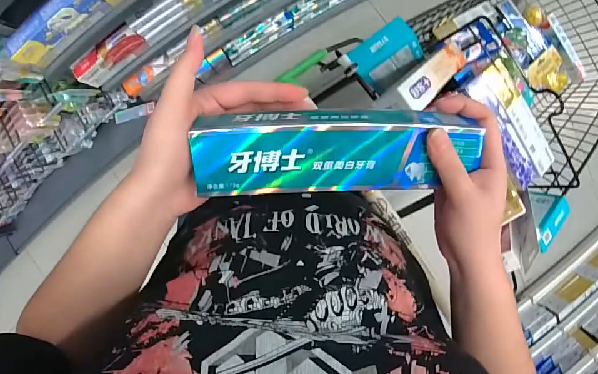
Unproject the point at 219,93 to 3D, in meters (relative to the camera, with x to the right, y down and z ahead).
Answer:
(-0.063, -0.077, 0.302)

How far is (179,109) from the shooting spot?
0.260 metres

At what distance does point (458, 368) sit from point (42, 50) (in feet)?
2.188

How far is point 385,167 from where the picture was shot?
0.292 m

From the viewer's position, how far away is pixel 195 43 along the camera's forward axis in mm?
258

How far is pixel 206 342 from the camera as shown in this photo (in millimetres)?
211

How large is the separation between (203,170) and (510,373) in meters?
0.335

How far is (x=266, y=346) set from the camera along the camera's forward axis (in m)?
0.219

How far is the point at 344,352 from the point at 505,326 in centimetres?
18.6

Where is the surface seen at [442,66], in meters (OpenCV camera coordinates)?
(0.227, -0.198, 0.564)

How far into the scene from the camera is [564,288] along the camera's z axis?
54.45 inches

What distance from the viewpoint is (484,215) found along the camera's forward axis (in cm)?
28.3

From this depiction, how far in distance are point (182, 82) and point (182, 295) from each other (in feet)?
0.525

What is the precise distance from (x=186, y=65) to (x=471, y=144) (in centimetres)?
22.5

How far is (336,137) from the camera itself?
0.277 meters

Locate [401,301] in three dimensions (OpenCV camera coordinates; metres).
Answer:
(0.085, 0.091, 0.298)

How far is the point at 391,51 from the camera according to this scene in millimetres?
559
